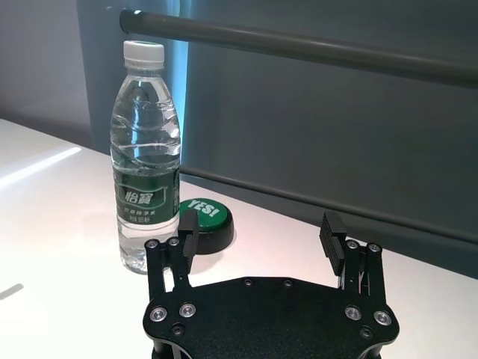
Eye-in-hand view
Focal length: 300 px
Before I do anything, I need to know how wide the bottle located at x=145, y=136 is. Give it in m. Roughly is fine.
Around 0.06 metres across.
